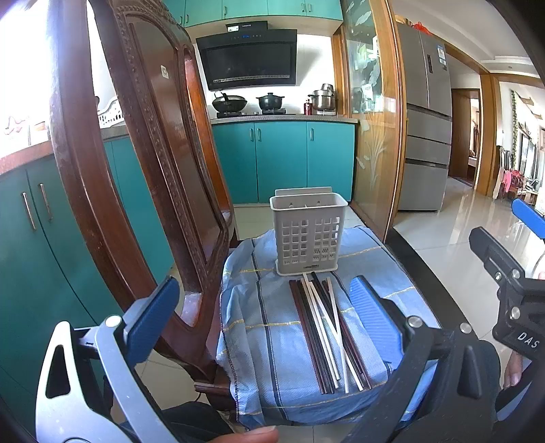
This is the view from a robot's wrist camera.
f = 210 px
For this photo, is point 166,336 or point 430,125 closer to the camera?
point 166,336
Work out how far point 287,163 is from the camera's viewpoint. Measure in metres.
roughly 1.69 meters
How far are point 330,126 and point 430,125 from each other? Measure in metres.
roughly 0.97 meters
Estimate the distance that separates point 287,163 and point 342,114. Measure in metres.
roughly 0.87 meters
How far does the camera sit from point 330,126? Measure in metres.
roughly 1.53 meters
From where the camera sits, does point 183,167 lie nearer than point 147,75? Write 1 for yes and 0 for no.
0
